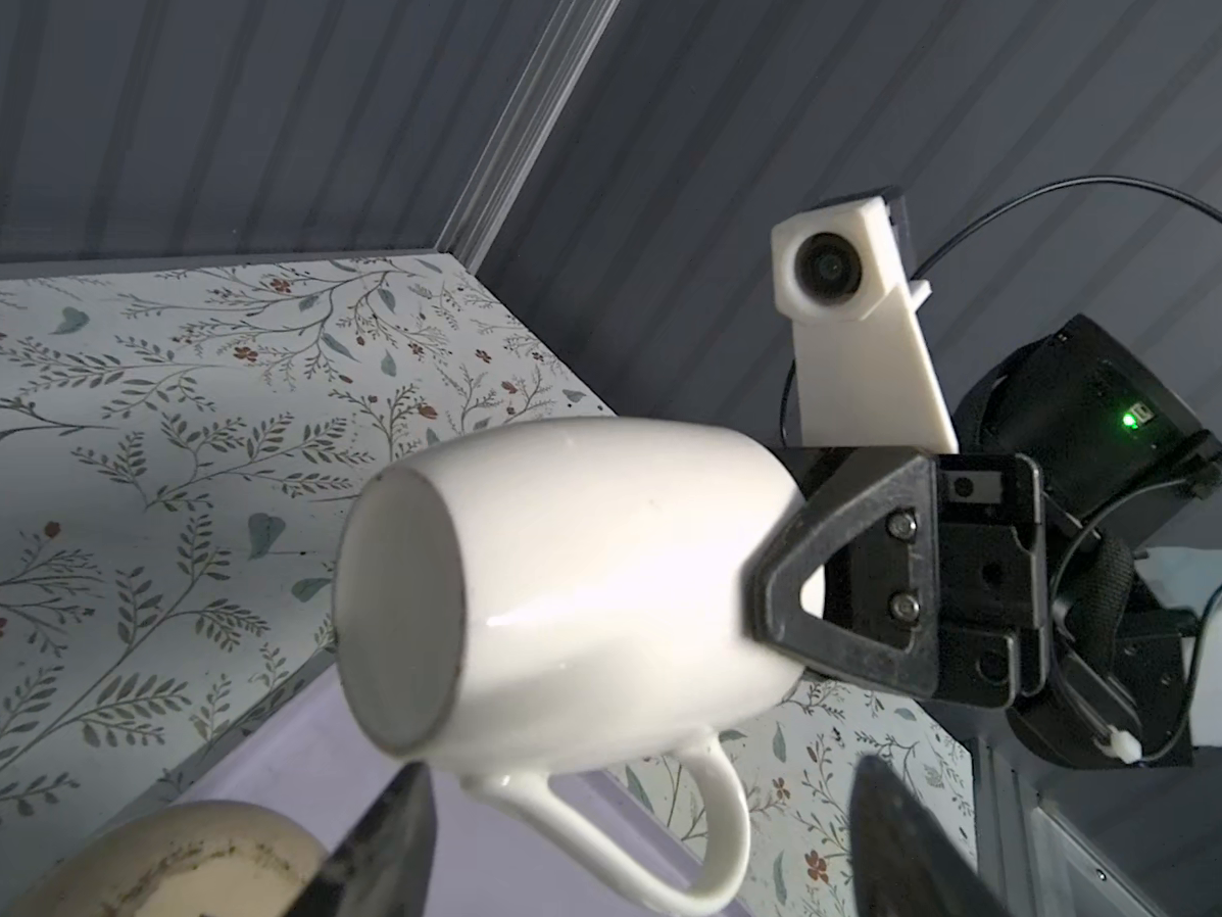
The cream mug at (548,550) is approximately 10.5 centimeters in width.
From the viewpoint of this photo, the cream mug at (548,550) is 12.7 centimeters away.
